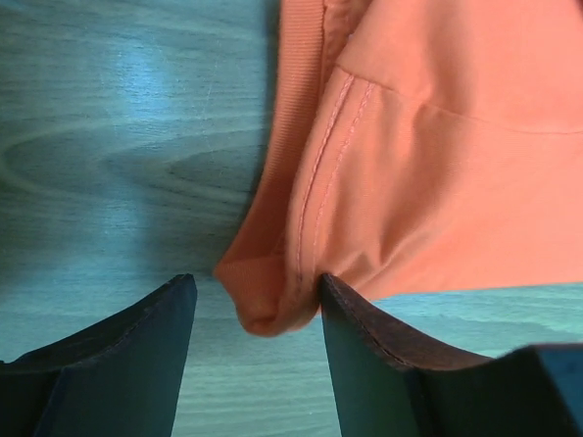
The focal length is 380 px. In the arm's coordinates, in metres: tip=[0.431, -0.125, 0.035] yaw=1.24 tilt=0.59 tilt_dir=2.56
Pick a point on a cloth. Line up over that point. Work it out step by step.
Cloth: pixel (422, 171)
Going straight down, the gripper lands at: (255, 275)
Gap right in the image ≈ 0.070 m
Gap up in the image ≈ 0.039 m
Image right, in the arm's axes = (cos(yaw), sin(yaw)) = (cos(1.24), sin(1.24)) = (0.325, 0.946)
Image up, in the arm's axes = (-sin(yaw), cos(yaw)) = (-0.946, 0.325)
Move = gap right · image right + gap up · image up = 0.070 · (0.325, 0.946) + 0.039 · (-0.946, 0.325) = (-0.014, 0.079) m
New position = tip + move = (0.431, -0.125) + (-0.014, 0.079) = (0.417, -0.046) m
Length of the move = √((-0.014)² + 0.079²) = 0.080 m
Lined up already (within 0.02 m)? 0.080 ≥ 0.02, so no
